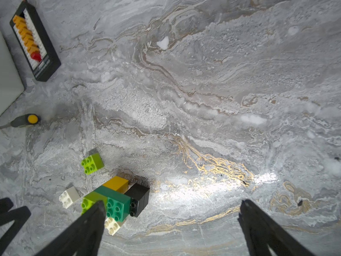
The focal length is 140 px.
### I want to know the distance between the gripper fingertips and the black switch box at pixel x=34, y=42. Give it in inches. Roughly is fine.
17 in

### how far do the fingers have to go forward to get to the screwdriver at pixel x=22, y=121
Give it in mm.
239 mm

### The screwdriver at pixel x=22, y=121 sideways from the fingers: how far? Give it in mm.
356 mm left

